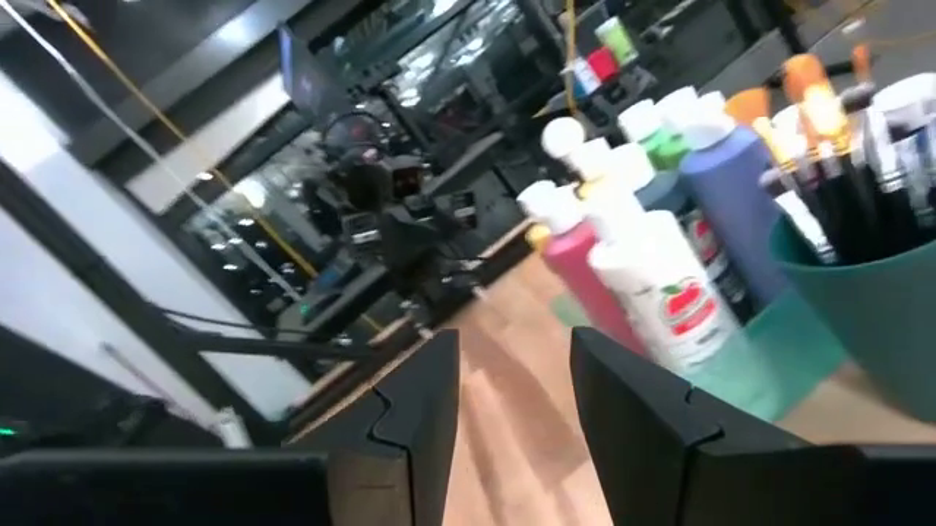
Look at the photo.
### Which way, and how far, should the hand shift sideways to be centered on the cup seen at column 847, row 190?
right by 17.0 centimeters

### Is the bottles seen at column 642, row 278 right of the gripper or left of it?
right

### Going 8 centimeters along the direction the fingers point: short of the bottles seen at column 642, row 278 still?
yes

### How far does the arm still need to advance before the fingertips are even with the cup seen at column 847, row 190?
13.2 centimeters

